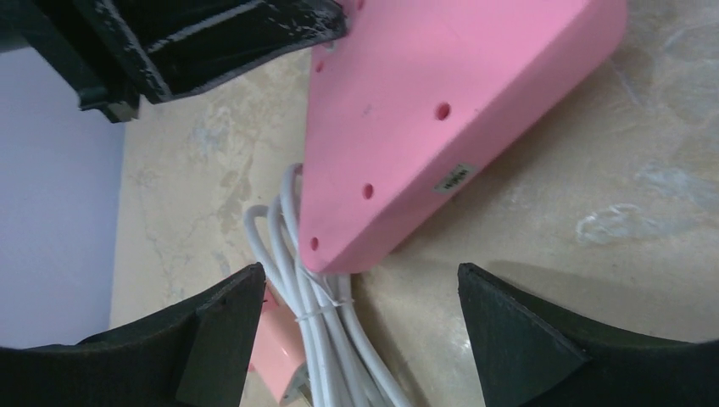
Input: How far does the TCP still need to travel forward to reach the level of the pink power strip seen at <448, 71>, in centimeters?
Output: 3 cm
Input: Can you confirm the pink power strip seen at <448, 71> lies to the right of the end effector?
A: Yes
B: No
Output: A: Yes
